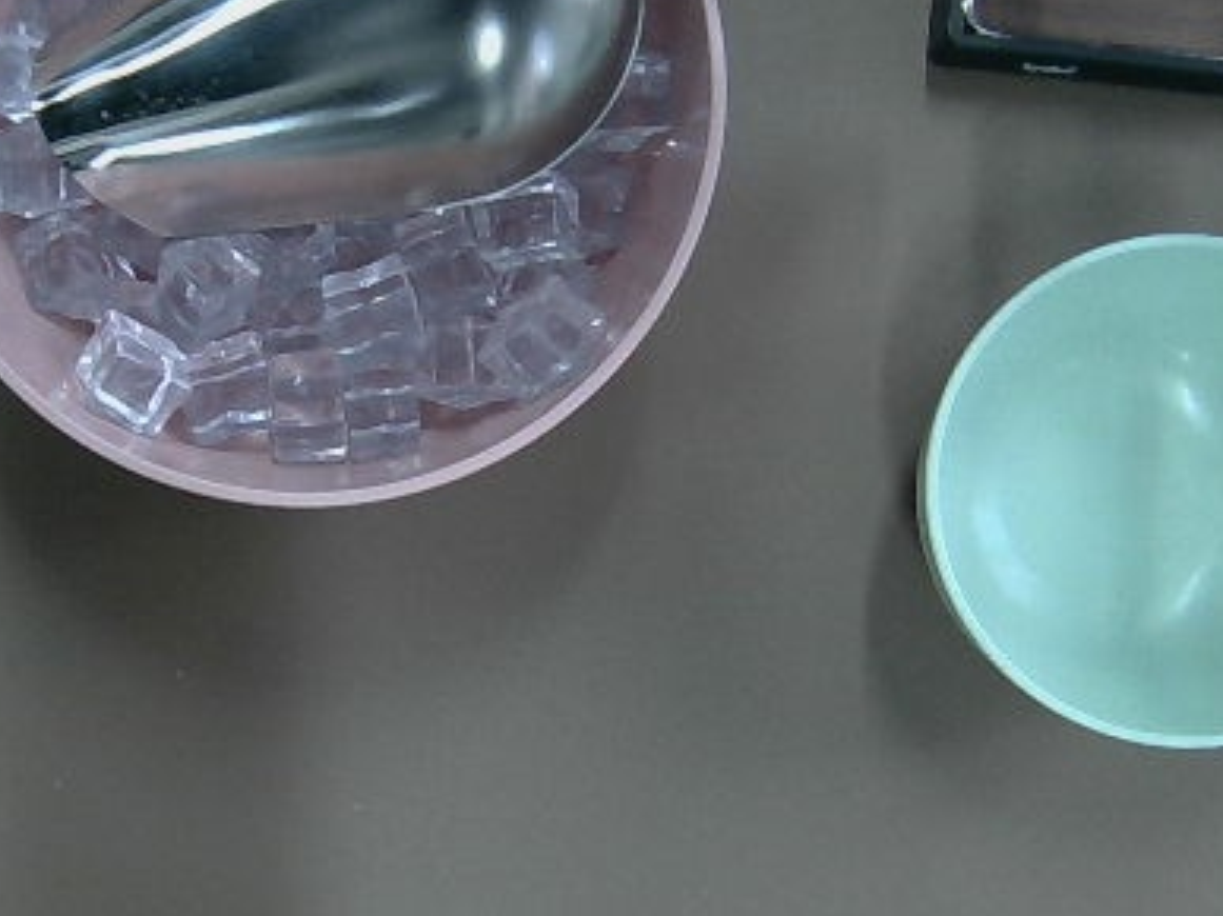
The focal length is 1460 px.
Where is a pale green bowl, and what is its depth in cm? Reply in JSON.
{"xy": [1167, 484], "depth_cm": 42.8}
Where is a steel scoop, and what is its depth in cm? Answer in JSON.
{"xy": [409, 30], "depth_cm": 33.2}
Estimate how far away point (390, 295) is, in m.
0.38
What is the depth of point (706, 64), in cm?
34.8
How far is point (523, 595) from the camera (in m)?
0.44
